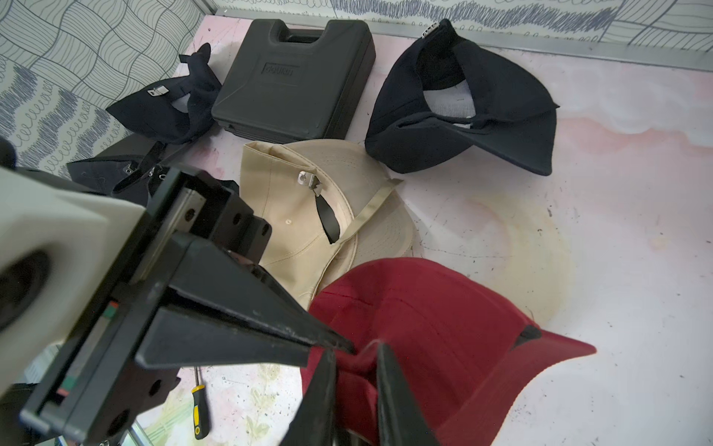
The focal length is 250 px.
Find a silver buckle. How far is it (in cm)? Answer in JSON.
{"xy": [308, 178], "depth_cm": 30.2}
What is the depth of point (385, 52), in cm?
40.8
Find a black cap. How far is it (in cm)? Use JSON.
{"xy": [414, 138], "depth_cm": 24.0}
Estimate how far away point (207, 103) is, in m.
0.47
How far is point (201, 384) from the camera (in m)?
0.37
